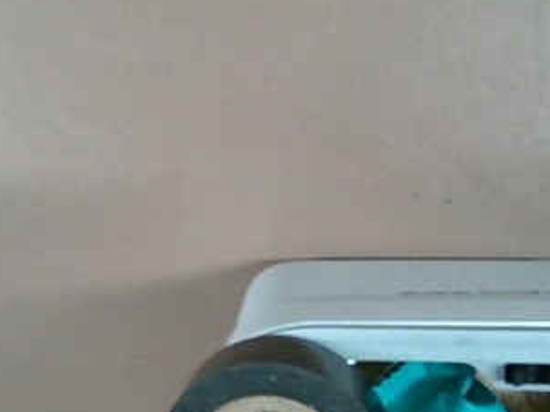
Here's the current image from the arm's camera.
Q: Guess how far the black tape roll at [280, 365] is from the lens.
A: 14.1 cm
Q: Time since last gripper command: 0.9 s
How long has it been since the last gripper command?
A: It has been 0.9 s since the last gripper command.
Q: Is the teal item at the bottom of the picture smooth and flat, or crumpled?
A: The teal item is crumpled.
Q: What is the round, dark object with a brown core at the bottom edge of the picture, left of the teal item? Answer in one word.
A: Tape
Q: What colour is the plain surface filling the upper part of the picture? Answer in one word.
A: Beige
